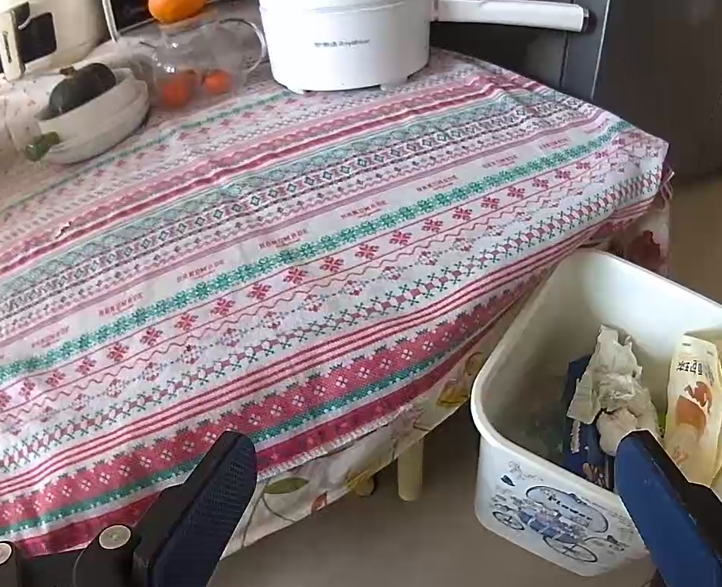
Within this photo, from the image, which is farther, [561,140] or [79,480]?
[561,140]

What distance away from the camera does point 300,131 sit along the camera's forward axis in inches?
20.07

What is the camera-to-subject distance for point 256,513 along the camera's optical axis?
279mm

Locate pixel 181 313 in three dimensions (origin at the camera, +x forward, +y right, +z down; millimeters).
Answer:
(333, -132, 14)

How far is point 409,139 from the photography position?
1.553 feet

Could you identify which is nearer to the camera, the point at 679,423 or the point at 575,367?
the point at 679,423

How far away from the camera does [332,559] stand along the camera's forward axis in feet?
1.592

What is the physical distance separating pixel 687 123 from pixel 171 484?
97.1cm

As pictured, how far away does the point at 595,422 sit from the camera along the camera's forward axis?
380 mm

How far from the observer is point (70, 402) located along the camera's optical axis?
0.284m

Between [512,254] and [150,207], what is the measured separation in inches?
13.48

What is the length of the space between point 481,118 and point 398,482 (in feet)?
1.422

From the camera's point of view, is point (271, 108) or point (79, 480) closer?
point (79, 480)

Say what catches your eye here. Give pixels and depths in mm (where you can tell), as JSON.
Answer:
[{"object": "tissue", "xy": [615, 379], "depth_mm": 377}, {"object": "white electric pot", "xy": [345, 17], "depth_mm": 479}, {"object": "glass teapot", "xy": [199, 63]}, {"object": "bin", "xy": [515, 356], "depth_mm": 365}, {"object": "table", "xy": [222, 287], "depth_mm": 349}, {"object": "bowl", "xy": [91, 124], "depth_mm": 507}]

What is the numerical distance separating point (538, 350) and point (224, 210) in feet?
1.043

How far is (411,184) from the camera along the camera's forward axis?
1.364 ft

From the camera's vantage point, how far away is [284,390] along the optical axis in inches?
11.25

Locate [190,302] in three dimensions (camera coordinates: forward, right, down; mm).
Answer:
(341, -127, 6)
